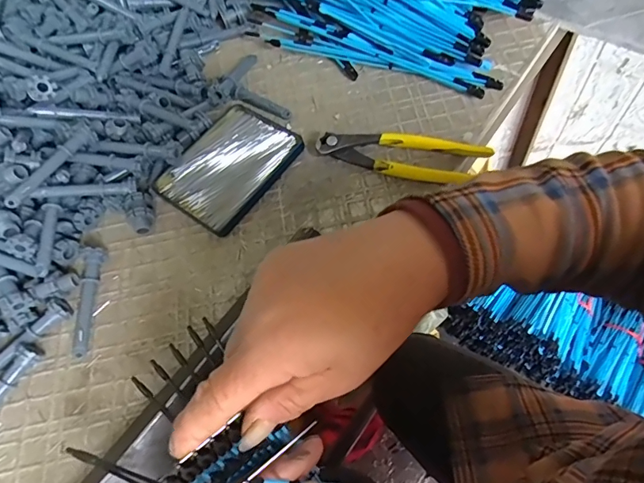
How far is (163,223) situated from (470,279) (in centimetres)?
32.5

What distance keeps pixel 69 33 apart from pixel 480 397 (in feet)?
1.995

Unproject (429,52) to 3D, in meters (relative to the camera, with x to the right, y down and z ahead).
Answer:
(0.114, -0.199, 0.460)

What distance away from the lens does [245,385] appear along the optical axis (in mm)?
189

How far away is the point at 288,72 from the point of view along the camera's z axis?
506mm

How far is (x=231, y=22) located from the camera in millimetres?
544

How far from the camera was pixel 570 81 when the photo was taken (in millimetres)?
729

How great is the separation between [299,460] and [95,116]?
38.9 centimetres

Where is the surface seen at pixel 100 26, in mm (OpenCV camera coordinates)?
(-239, -234, 507)

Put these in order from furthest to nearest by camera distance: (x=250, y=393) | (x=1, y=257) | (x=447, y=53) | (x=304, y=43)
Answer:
(x=304, y=43), (x=447, y=53), (x=1, y=257), (x=250, y=393)

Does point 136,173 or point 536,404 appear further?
point 536,404

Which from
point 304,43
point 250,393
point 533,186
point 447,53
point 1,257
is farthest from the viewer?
point 304,43

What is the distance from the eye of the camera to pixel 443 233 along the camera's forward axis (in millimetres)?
205

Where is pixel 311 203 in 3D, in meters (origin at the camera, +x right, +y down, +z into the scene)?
(-0.009, -0.036, 0.423)

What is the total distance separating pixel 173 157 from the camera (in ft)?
1.420

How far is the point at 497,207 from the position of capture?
21.7 centimetres

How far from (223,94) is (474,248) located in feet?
1.138

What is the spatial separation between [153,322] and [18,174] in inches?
6.77

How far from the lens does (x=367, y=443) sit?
39.24 inches

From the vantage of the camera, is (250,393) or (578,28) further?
(578,28)

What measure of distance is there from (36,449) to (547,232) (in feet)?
1.293

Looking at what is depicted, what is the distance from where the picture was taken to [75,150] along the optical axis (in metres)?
0.430

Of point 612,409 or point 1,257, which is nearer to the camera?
point 1,257
